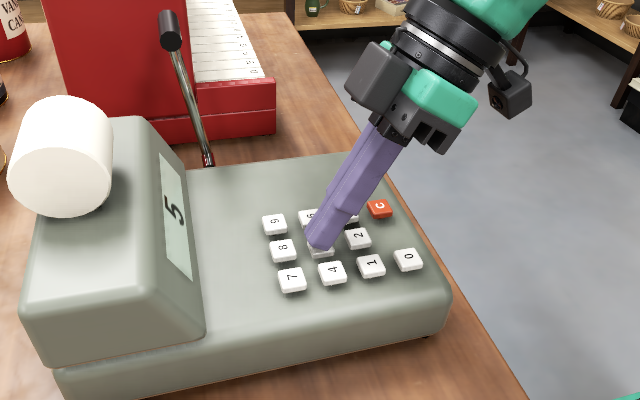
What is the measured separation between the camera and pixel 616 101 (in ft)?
8.393

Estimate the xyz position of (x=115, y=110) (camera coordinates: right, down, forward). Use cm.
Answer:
(-22.0, -9.6, 54.4)

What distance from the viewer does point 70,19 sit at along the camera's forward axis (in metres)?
0.476

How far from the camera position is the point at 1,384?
1.176ft

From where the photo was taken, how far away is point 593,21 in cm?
269.9

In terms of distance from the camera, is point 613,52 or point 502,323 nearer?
point 502,323

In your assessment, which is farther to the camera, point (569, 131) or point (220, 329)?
point (569, 131)

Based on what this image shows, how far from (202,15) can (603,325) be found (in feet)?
4.671

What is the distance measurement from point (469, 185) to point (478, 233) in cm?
28.0

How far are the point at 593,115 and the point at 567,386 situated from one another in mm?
1638

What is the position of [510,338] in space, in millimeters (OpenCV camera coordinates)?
(547, 398, 1453)

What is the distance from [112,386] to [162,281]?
85 millimetres

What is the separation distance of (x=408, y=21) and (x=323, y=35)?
2.869m

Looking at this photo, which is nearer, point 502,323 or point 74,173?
point 74,173

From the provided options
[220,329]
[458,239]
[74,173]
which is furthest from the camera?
[458,239]

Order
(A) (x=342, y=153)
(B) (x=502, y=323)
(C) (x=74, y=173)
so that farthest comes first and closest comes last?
(B) (x=502, y=323), (A) (x=342, y=153), (C) (x=74, y=173)

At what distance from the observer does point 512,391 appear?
376 millimetres

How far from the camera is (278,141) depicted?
2.026ft

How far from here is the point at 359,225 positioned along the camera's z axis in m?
0.419

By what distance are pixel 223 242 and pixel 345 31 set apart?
2.886m

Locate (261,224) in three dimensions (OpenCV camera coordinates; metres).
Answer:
(-0.048, 0.020, 0.413)

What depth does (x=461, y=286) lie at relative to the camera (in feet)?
5.234

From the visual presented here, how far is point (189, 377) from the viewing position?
0.341 metres
